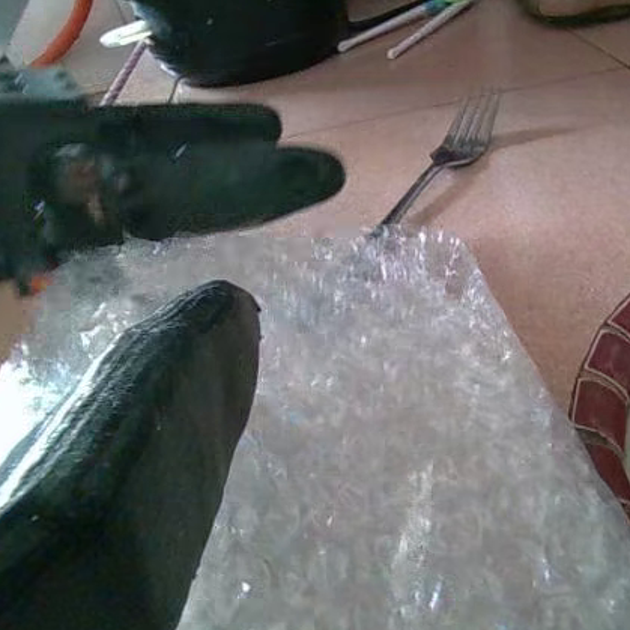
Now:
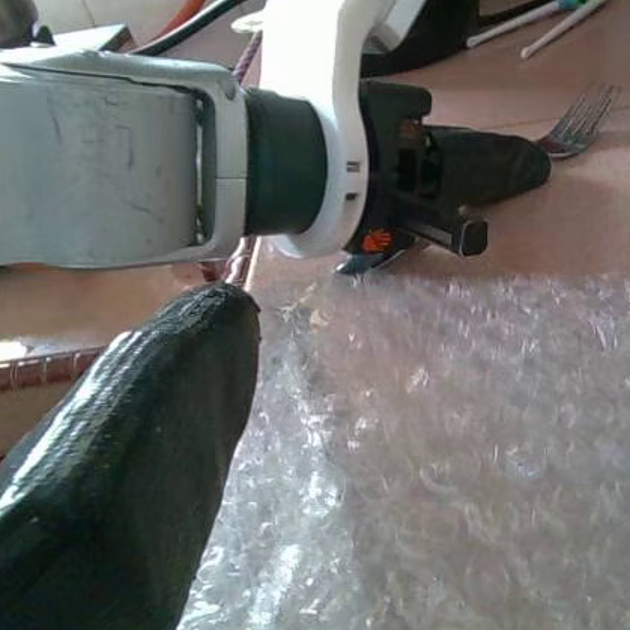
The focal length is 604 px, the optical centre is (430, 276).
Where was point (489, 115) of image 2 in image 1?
[357, 113]
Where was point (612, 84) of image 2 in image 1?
[471, 78]
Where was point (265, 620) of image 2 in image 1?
hidden
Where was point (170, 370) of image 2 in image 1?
on the gripper
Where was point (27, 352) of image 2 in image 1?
out of view
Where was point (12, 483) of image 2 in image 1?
on the gripper
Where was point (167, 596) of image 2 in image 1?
on the gripper
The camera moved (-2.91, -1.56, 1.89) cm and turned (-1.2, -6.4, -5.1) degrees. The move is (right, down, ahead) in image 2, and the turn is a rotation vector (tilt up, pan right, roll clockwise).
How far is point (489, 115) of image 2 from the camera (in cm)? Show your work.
Match in image 1: (357, 113)
Lens distortion: small
With the camera's turn undone = (357, 113) rotated by (1.2, 6.4, 5.1) degrees = (440, 97)
Disparity in x = 440 - 489 = -49 px
Pixels from centre = 440 - 430 = 10 px
Depth = (focal length * move right - pixels from centre * move ahead) / disparity = (604 * (-2.91) - 10 * 1.89) / (-49) = (-1757.64 - 18.9) / (-49) = -1776.54 / (-49) = 36.3 cm
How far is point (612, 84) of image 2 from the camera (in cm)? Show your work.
Match in image 1: (471, 78)
Lens distortion: small
With the camera's turn undone = (471, 78) rotated by (1.2, 6.4, 5.1) degrees = (559, 68)
Disparity in x = 559 - 612 = -53 px
Pixels from centre = 559 - 430 = 129 px
Depth = (focal length * move right - pixels from centre * move ahead) / disparity = (604 * (-2.91) - 129 * 1.89) / (-53) = (-1757.64 - 243.81) / (-53) = -2001.45 / (-53) = 37.8 cm
